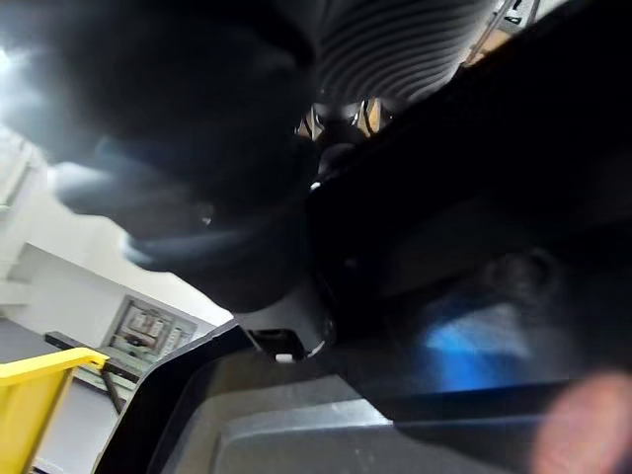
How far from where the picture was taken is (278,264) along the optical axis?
7.7 centimetres

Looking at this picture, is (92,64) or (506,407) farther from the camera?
(506,407)

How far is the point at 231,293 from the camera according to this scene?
0.261 ft

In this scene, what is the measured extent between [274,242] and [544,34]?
0.07 m

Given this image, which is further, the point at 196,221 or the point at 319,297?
the point at 319,297

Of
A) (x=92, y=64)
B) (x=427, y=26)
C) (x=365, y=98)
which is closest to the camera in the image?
(x=92, y=64)

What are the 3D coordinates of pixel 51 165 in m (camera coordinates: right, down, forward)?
(-0.046, -0.015, 0.053)

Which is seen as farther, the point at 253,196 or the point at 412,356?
the point at 412,356

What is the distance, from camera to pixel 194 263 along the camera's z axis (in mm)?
66

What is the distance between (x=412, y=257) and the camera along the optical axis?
0.09m

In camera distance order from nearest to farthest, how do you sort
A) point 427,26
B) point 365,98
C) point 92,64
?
1. point 92,64
2. point 427,26
3. point 365,98

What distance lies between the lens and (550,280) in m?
0.08

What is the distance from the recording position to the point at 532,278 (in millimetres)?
86

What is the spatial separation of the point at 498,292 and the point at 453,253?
0.02 metres

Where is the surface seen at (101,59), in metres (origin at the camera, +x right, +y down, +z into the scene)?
(-0.028, -0.026, 0.040)

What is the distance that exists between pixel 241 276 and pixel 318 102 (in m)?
0.06

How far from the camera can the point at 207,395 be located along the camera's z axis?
161 millimetres

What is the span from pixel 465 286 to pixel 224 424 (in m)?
0.13

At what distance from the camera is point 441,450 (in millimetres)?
86

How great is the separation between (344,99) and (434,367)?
88 mm

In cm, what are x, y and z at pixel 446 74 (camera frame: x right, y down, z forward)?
(3.9, -4.9, 8.3)

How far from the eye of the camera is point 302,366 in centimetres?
12.6
